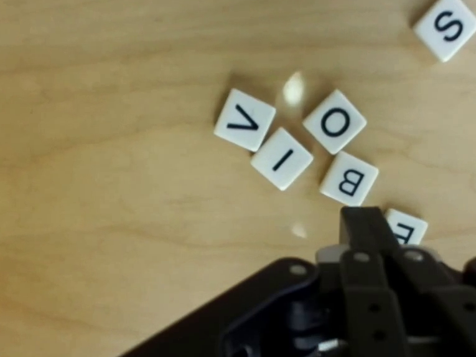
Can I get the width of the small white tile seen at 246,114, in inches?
About 0.7 in.
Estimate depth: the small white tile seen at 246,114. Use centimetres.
It's 17.1 cm away.
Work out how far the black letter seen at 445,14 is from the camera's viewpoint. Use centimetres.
About 16.8 cm.
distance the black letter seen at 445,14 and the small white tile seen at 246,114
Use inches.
Best guess: 3.2 in.
